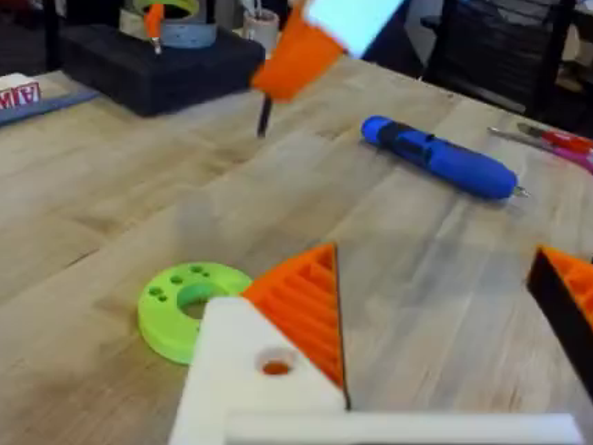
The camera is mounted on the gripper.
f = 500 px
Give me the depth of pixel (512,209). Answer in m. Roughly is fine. Roughly 0.59 metres
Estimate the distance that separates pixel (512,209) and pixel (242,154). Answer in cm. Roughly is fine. Roughly 33 centimetres
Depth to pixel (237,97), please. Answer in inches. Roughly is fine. Roughly 29 inches
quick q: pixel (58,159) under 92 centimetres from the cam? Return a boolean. True
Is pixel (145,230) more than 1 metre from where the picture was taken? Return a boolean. False
